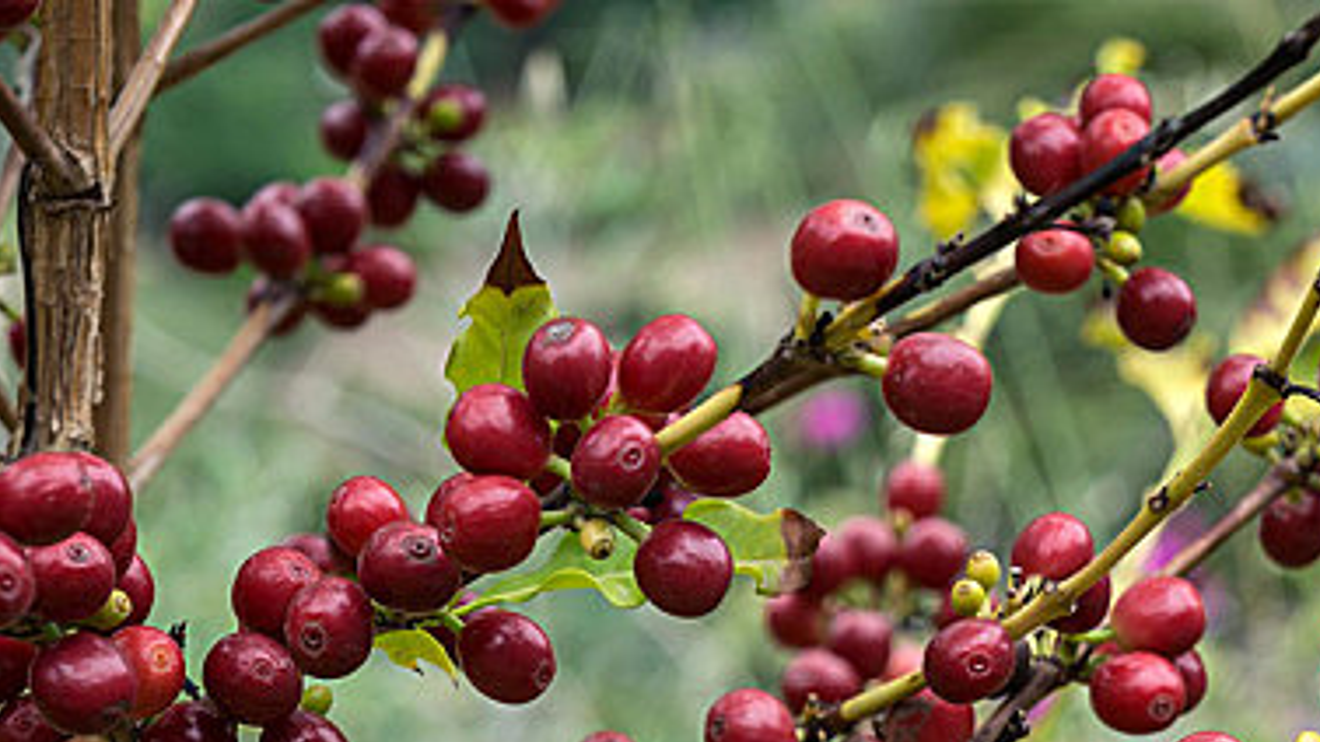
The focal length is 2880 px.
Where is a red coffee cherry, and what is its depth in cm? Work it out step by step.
Pixel: (936, 383)
Opposite edges: (887, 369), (989, 397)
Span in pixels = √((989 − 887)² + (397 − 369)²) = 106 px
Physical span ≈ 1.5 cm
Depth = focal length × physical span ÷ span in pixels = 2880 × 1.5 ÷ 106 = 40.8 cm
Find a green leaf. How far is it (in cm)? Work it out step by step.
Pixel: (502, 320)
Opposite edges: (463, 390), (516, 215)
Span in pixels = √((516 − 463)² + (390 − 215)²) = 183 px
Physical span ≈ 2.6 cm
Depth = focal length × physical span ÷ span in pixels = 2880 × 2.6 ÷ 183 = 40.9 cm
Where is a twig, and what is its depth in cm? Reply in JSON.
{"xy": [22, 124], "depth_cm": 40.1}
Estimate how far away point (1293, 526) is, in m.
0.49
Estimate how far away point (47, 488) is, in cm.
35.0
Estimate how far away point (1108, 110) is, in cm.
45.8
